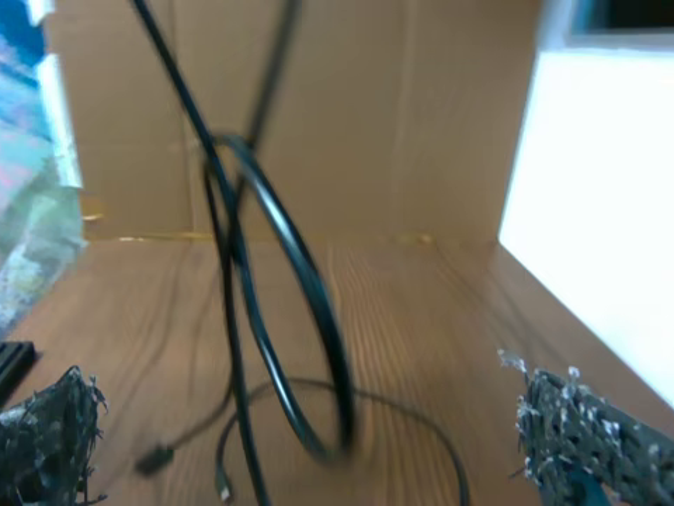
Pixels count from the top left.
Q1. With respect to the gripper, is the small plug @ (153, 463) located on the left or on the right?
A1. For the small plug @ (153, 463), it's left.

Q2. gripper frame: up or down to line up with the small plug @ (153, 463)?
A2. It's down in the gripper's frame.

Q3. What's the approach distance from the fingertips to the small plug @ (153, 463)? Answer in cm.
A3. Still 23.3 cm.

